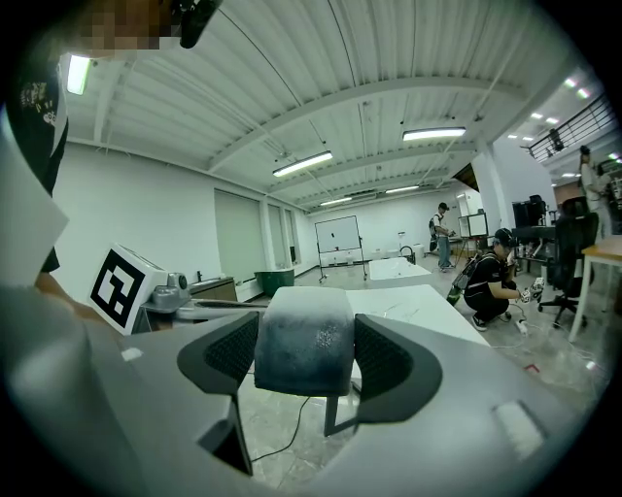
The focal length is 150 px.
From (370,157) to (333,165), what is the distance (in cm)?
88.8

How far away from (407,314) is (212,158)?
329.6cm

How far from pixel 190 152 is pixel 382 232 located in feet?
19.047

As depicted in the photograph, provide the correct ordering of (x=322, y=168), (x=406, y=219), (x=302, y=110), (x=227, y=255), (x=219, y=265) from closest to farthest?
(x=302, y=110)
(x=219, y=265)
(x=227, y=255)
(x=322, y=168)
(x=406, y=219)

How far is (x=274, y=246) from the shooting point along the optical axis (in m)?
4.432

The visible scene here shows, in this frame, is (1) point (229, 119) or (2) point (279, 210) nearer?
(1) point (229, 119)

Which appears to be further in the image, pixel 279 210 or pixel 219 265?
pixel 279 210

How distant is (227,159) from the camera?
2047mm

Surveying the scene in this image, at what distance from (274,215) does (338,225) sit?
210.1 cm

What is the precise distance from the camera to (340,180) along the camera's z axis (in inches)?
165.79

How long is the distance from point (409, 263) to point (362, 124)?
243.3cm

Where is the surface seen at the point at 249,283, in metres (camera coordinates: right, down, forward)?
(-1.402, 0.929, 3.168)

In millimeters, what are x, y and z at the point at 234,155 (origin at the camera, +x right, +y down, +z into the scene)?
(-1217, -1426, 2003)

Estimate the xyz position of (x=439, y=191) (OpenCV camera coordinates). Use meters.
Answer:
(4.788, -1.926, 4.177)

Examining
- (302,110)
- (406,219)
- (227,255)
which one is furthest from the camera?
(406,219)

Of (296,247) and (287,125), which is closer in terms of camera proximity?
(287,125)

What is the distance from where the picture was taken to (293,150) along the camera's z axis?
8.207 ft

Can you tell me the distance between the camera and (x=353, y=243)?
3906 millimetres

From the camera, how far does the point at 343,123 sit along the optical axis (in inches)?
74.69

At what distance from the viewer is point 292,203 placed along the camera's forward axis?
4.930m

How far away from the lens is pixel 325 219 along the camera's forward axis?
18.171ft

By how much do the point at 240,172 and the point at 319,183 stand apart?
82.43 inches

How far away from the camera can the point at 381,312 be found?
611 mm
